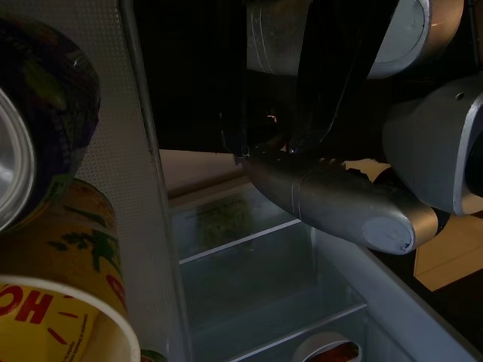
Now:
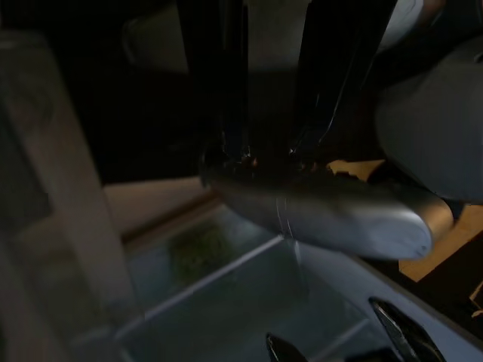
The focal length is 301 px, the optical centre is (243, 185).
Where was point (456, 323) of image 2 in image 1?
[441, 315]
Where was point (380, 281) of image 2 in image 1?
[382, 270]
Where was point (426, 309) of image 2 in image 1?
[418, 300]
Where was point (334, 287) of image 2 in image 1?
[341, 272]
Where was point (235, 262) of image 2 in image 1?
[254, 234]
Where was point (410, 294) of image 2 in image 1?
[406, 285]
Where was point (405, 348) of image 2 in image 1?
moved
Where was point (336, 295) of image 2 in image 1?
[341, 279]
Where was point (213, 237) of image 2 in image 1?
[238, 209]
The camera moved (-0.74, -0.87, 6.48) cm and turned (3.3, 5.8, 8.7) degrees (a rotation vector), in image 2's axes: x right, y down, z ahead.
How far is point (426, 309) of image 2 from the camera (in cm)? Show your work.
Match in image 1: (418, 300)
Lens distortion: small
Corrected for the turn = (418, 300) rotated by (-3.3, -5.8, -8.7) degrees = (398, 288)
Parallax in x = 398 - 426 = -28 px
Pixels from centre = 398 - 243 = 155 px
Depth = (focal length * move right - pixels from centre * move ahead) / parallax = (301 * (-0.74) - 155 * 6.48) / (-28) = (-222.74 - 1004.4) / (-28) = -1227.14 / (-28) = 43.8 cm
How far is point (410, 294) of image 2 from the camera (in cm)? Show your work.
Match in image 1: (406, 285)
Lens distortion: small
Corrected for the turn = (406, 285) rotated by (-3.3, -5.8, -8.7) degrees = (385, 276)
Parallax in x = 385 - 410 = -25 px
Pixels from centre = 385 - 243 = 142 px
Depth = (focal length * move right - pixels from centre * move ahead) / parallax = (301 * (-0.74) - 142 * 6.48) / (-25) = (-222.74 - 920.16) / (-25) = -1142.9 / (-25) = 45.7 cm
